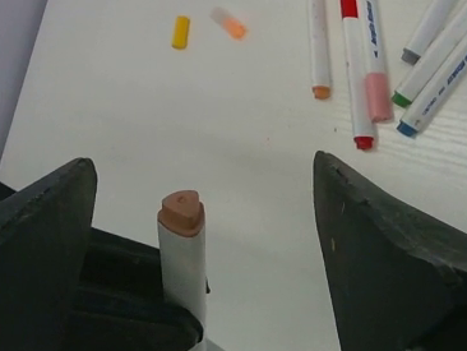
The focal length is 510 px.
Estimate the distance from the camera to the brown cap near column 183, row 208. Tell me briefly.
Around 13.0 centimetres.
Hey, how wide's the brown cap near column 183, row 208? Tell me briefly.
About 1.2 centimetres.
